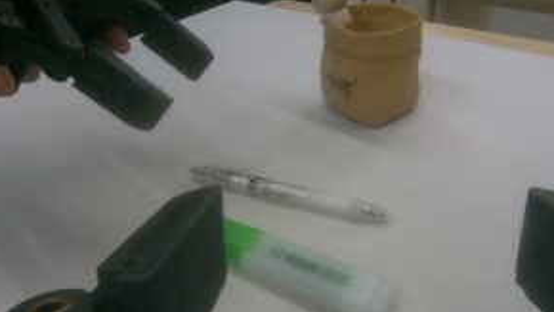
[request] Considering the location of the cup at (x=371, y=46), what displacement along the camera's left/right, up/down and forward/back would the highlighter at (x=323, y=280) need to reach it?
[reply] 1.3 in to the right, 5.7 in up, 3.5 in forward.
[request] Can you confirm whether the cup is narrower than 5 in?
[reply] Yes.
